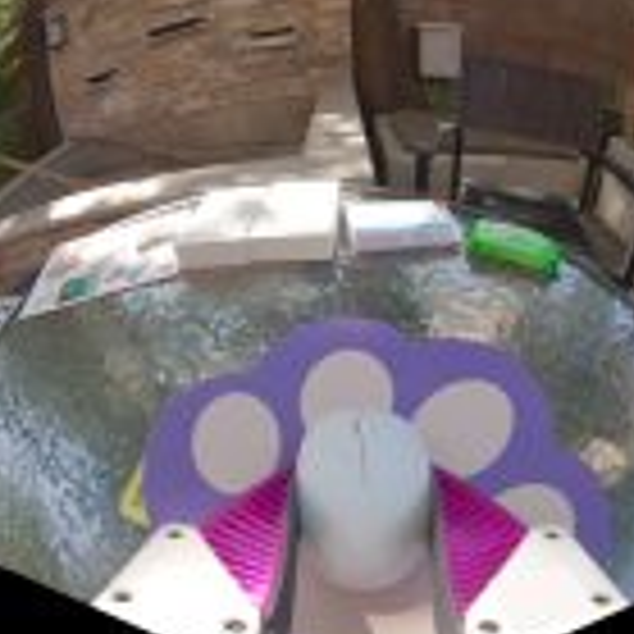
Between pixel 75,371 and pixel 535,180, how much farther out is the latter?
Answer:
166.2cm
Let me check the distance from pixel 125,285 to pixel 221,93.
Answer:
284.6cm
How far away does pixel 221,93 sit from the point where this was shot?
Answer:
261.2cm
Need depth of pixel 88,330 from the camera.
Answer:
31.8cm
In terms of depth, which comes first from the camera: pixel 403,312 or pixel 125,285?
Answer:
pixel 403,312
